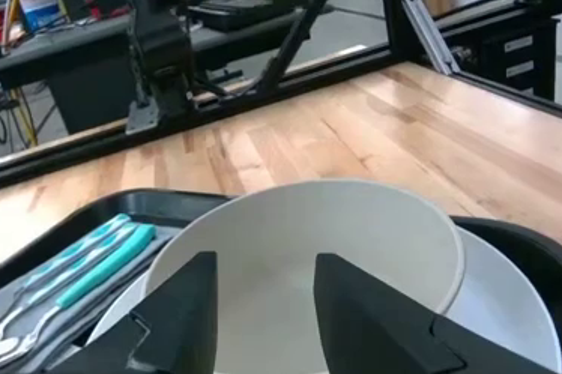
<question>What's the spacing between the jaw tips and the tray located at (169, 208)? Use centimetres. Number only.</question>
<answer>40</answer>
<question>Side offset from my fingertips to the fork located at (83, 245)? Use centimetres. Number only. Positive means left.</question>
<answer>15</answer>
<question>Is the gap between the fingertips and the white bowl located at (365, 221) smaller than 8.7 centimeters?</question>
<answer>nope</answer>
<question>Forward distance along the gripper's pointing direction, fingertips to the fork located at (83, 245)? Use centimetres. Number only.</question>
<answer>33</answer>
